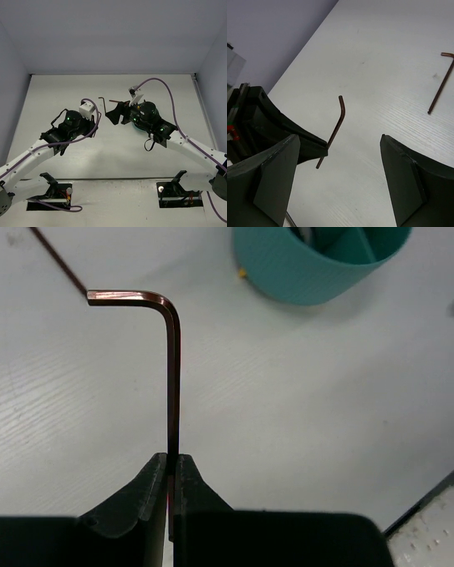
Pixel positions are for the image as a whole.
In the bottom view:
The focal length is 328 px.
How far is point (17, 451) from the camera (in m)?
0.28
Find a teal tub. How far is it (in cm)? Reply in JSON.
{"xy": [288, 269], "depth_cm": 28.3}
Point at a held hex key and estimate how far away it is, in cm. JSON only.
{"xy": [172, 369], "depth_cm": 12.1}
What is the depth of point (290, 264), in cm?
27.7
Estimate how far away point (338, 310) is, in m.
0.36
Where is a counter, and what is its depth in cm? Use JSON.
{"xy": [19, 403], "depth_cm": 28.3}
